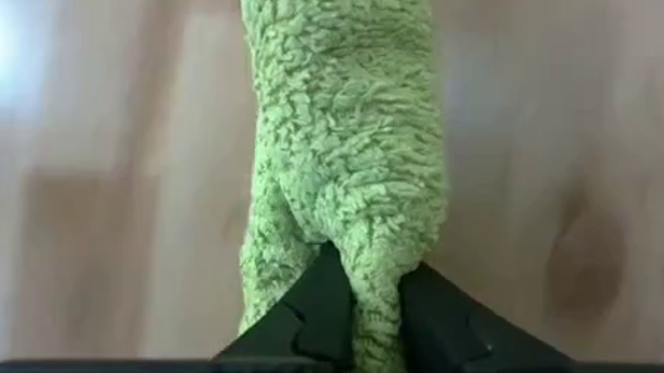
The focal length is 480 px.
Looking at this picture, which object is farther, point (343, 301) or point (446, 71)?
point (446, 71)

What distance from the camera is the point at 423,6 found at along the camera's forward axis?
97 millimetres

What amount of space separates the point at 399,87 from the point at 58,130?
97 mm

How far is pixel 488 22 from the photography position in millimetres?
113

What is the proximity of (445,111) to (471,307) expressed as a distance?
2.09 inches

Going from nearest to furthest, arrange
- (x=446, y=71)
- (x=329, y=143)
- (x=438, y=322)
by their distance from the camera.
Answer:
(x=438, y=322) < (x=329, y=143) < (x=446, y=71)

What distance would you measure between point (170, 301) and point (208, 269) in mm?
13

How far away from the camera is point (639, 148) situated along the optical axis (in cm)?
10.4

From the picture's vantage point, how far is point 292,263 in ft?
0.324

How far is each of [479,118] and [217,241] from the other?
70 millimetres

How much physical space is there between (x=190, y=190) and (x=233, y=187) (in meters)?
0.012

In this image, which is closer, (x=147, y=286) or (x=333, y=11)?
(x=333, y=11)

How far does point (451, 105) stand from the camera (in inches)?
4.43

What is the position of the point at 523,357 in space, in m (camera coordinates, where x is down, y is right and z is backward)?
(0.022, 0.024, -0.060)

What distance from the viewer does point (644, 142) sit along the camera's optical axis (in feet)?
0.342

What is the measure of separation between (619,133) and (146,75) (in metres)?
0.117

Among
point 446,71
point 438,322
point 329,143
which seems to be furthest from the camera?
point 446,71

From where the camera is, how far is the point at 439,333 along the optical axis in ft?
0.218

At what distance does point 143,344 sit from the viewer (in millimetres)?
120

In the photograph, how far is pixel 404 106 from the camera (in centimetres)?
9.2

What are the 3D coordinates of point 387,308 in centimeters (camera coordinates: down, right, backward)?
(2.1, 1.0, -8.2)

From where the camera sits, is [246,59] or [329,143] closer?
[329,143]

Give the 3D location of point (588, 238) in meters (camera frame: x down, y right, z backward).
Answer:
(0.011, 0.056, -0.104)
